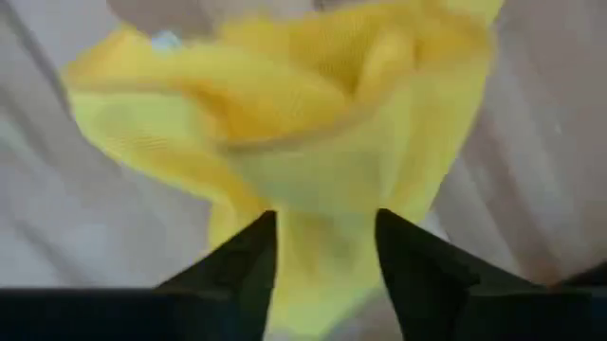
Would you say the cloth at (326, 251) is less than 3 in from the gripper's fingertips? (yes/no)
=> yes
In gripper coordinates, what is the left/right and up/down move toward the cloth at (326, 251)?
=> right: 0.1 in, then down: 1.6 in
